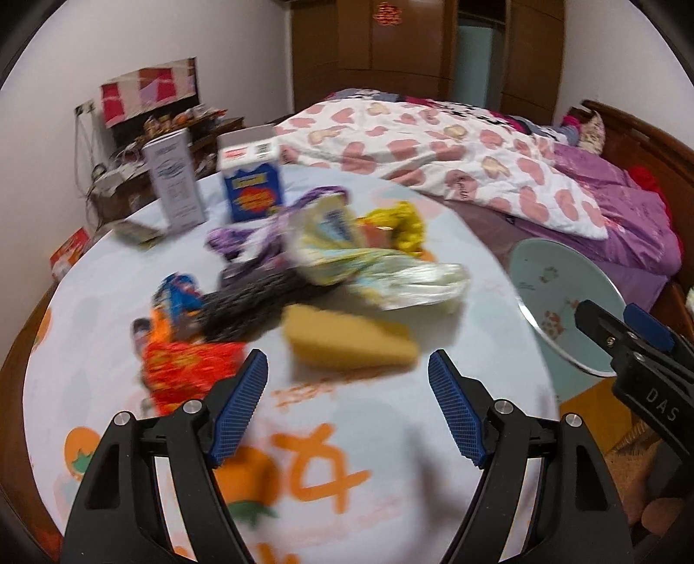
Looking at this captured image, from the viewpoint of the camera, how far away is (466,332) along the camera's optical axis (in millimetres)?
190

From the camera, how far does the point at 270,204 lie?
0.313 metres

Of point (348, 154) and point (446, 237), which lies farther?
point (348, 154)

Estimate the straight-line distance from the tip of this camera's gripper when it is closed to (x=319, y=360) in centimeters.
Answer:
4.0

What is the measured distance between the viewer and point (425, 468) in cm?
12.4

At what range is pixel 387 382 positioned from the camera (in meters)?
0.169

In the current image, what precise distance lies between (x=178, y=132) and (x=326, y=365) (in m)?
0.311

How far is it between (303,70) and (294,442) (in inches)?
170.98

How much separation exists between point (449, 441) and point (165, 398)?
6.62 inches

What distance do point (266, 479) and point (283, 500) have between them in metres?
0.017

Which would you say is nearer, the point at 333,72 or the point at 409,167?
the point at 409,167

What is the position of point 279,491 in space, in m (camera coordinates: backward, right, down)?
(-0.117, -0.039, 0.120)

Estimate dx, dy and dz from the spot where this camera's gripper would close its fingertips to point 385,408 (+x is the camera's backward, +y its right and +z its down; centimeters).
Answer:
(-2.5, 2.4, 4.3)

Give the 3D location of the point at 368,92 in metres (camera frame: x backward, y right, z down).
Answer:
(-1.617, 0.154, -1.439)

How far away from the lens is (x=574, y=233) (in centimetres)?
58.3

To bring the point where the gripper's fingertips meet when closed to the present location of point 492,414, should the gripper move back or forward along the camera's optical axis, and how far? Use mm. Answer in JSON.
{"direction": "back", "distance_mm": 62}

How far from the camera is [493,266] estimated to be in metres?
0.244

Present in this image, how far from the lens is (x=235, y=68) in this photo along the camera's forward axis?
2057 millimetres

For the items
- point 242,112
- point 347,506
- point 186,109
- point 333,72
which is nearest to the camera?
point 347,506

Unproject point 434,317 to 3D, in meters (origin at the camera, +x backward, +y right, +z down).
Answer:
(-0.202, 0.068, 0.025)

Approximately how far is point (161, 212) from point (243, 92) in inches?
121.57

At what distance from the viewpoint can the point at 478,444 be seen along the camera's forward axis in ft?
0.202

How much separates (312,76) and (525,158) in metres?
3.640

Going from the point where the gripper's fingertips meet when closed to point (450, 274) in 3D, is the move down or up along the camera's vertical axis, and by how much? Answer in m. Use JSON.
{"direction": "up", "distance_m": 0.042}

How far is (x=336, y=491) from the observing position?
118mm

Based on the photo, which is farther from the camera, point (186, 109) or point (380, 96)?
point (186, 109)

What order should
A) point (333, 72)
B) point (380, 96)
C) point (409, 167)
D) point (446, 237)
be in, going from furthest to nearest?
point (333, 72) > point (380, 96) > point (409, 167) > point (446, 237)
